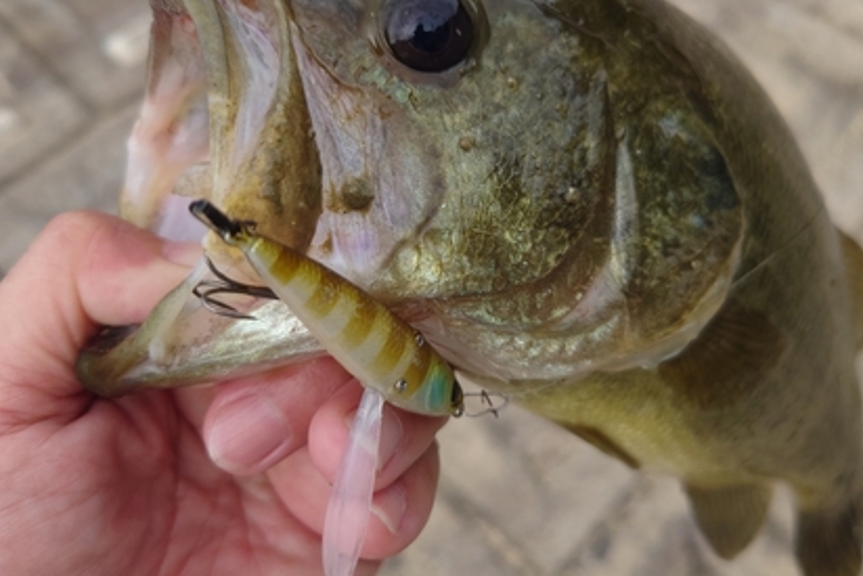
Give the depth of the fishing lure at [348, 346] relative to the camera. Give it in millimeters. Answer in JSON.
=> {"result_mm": 240}
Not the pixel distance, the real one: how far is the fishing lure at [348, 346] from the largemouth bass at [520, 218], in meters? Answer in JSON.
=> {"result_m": 0.045}
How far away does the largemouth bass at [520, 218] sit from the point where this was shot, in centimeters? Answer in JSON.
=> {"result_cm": 26.1}
